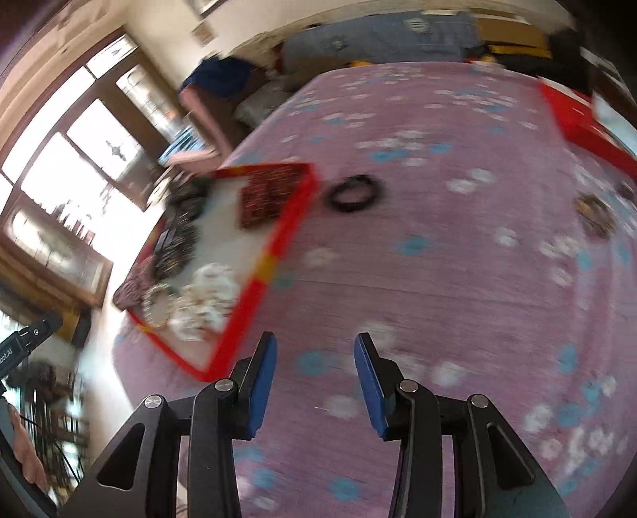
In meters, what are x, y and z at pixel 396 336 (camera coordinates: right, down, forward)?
(0.063, 0.047, 0.176)

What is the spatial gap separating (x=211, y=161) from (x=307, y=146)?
208.5cm

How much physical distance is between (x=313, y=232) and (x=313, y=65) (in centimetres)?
174.7

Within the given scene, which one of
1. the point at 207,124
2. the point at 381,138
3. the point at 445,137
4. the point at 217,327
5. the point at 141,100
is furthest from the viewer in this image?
the point at 141,100

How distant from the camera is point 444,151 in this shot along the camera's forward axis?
0.795 ft

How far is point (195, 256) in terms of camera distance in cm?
30.5

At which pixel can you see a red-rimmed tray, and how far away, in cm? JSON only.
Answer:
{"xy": [279, 243], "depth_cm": 24.7}

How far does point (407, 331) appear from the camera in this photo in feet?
0.573

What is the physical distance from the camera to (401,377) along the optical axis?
0.264ft

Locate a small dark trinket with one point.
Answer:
[595, 215]

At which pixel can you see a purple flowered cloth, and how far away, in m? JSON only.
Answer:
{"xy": [438, 247], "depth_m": 0.195}

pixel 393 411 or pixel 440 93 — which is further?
pixel 440 93

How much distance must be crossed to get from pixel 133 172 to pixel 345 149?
356.5cm

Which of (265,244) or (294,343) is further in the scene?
(265,244)

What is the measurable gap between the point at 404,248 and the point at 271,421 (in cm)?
19.0

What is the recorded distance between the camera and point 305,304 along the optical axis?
0.219 meters

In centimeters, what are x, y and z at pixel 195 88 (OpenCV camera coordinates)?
(-80.7, -126.4, 114.6)

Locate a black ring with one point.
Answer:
(354, 193)

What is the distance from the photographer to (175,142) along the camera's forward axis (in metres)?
2.304

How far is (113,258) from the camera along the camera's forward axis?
2569 millimetres

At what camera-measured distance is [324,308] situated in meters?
0.211
